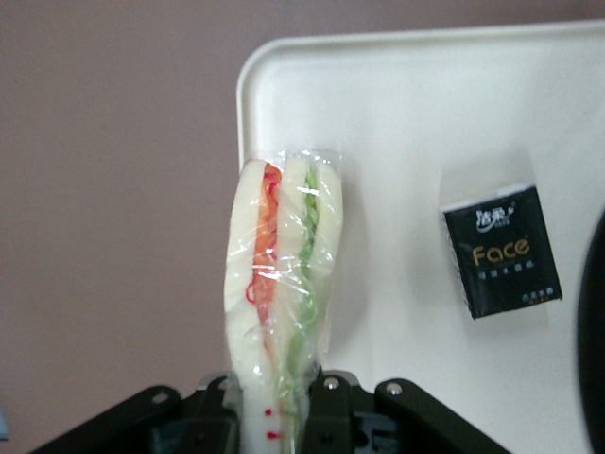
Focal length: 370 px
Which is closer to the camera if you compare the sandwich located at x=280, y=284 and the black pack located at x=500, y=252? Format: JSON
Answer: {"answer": "sandwich"}
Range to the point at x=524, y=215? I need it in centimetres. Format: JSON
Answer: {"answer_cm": 20.6}
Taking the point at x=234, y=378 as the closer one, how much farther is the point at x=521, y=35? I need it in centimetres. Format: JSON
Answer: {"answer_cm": 9.6}
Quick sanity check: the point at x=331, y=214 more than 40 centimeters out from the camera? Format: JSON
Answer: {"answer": false}
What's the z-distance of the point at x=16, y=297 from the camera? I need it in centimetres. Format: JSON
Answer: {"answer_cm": 30.9}
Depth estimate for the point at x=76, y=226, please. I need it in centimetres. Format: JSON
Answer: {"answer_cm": 28.8}
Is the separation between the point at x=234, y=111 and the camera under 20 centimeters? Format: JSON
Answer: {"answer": false}
